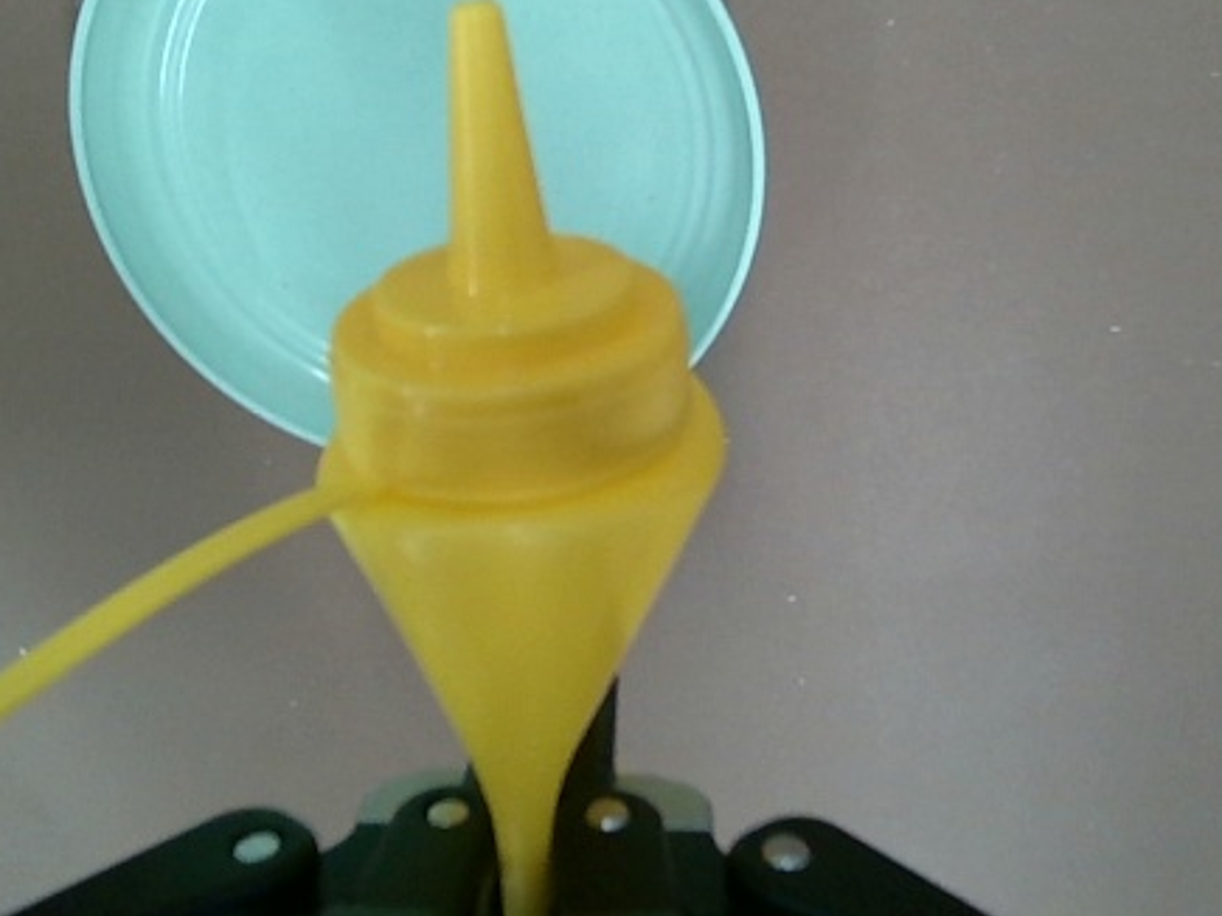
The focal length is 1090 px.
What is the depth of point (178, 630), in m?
0.433
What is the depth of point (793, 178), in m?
0.332
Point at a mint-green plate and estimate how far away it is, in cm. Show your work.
Location: (262, 26)
Edge pixels: (79, 173), (731, 26)
Size in the image = √((731 - 79)² + (173 - 26)²) = 668 px
Physical size ≈ 19.3 cm
Depth = focal length · physical size / size in the image = 1090 · 19.3 / 668 = 31.5 cm
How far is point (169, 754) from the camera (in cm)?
46.7
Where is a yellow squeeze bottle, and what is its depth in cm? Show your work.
Location: (529, 448)
Edge pixels: (357, 558), (721, 424)
Size in the image = √((721 - 357)² + (558 - 424)²) = 388 px
Physical size ≈ 4.2 cm
Depth = focal length · physical size / size in the image = 1090 · 4.2 / 388 = 11.8 cm
